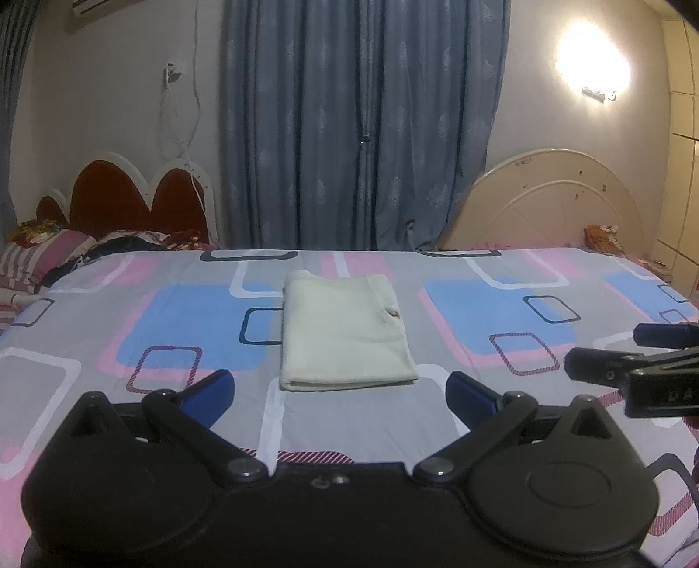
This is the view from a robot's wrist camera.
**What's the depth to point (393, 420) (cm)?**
33.5 cm

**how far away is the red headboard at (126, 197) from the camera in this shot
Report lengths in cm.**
140.3 cm

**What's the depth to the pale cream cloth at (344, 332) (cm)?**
45.3 cm

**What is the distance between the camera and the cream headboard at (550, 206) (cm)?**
156.8 cm

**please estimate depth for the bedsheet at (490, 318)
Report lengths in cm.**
51.6 cm

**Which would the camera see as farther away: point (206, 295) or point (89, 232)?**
point (89, 232)

